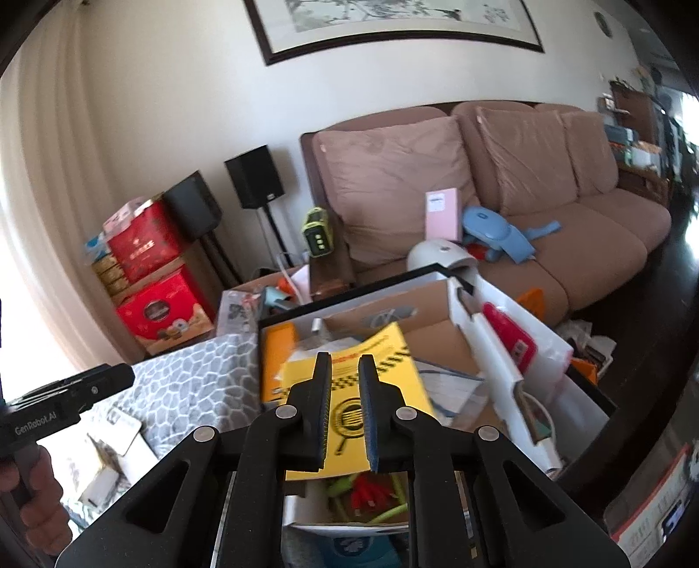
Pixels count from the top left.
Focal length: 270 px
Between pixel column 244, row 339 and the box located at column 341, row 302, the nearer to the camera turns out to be the box located at column 341, row 302.
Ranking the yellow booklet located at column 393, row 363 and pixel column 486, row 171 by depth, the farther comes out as pixel column 486, row 171.
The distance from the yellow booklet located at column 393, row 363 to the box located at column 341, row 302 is 6.5 inches.
